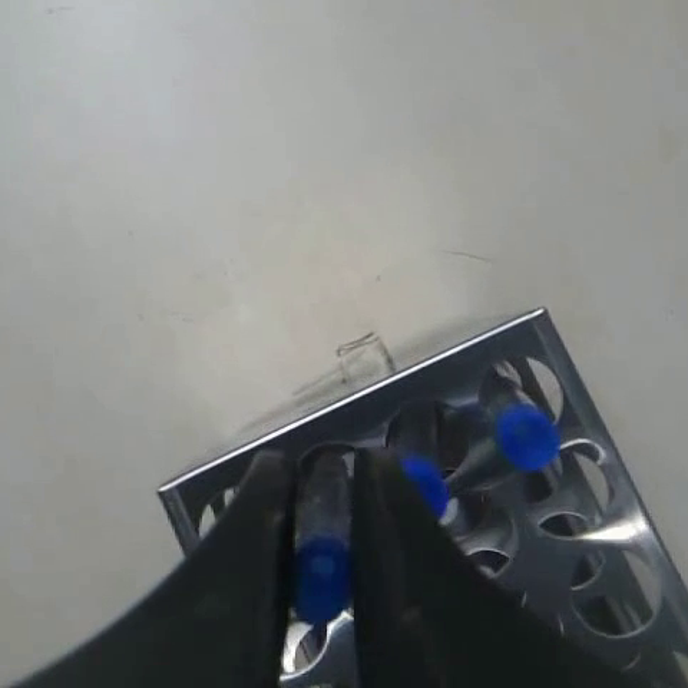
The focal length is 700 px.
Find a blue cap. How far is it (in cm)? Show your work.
Pixel: (526, 433)
Edge pixels: (508, 408), (545, 465)
Apparent span = sqrt((545 - 508)^2 + (465 - 408)^2) = 68 px
True span ≈ 1.3 cm
Depth = focal length * true span / apparent span = 700 * 1.3 / 68 = 13.4 cm
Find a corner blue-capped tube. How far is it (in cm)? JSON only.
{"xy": [320, 572], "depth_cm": 10.6}
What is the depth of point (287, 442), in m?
0.178
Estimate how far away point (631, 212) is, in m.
0.268
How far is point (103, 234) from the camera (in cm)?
27.1
